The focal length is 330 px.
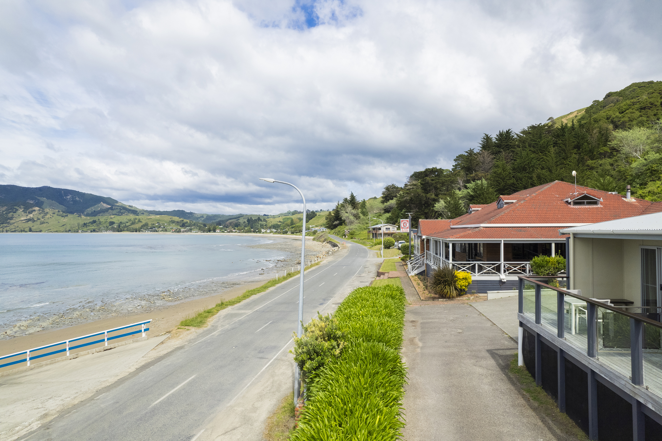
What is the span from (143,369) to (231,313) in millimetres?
9594

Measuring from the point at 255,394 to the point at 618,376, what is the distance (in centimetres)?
1012

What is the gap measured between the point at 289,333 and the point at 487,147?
76.3 metres

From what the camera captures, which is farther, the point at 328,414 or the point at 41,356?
the point at 41,356

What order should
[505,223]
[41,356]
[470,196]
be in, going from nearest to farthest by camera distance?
[41,356] → [505,223] → [470,196]

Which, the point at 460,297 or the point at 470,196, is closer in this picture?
the point at 460,297

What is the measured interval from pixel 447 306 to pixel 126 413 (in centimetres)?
1567

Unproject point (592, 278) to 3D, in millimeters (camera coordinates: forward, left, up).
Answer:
(8945, -7010, -1549)

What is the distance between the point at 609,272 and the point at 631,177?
40.6 meters

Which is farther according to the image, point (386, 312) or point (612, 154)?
point (612, 154)

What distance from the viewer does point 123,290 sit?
4106 cm

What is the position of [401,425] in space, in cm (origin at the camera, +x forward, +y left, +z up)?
(636, -134, -390)

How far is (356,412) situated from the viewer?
6.30 meters

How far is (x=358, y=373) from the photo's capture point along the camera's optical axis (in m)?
7.80

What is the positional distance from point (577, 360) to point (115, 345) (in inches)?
867

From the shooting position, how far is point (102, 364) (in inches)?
638

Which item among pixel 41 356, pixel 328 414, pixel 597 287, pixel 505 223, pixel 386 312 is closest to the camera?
pixel 328 414

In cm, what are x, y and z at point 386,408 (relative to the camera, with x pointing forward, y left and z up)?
(654, -108, -368)

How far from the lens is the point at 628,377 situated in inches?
209

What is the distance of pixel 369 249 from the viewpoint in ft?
246

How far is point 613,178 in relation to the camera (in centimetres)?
4253

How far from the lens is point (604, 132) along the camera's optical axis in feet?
200

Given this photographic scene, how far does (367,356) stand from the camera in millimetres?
8695
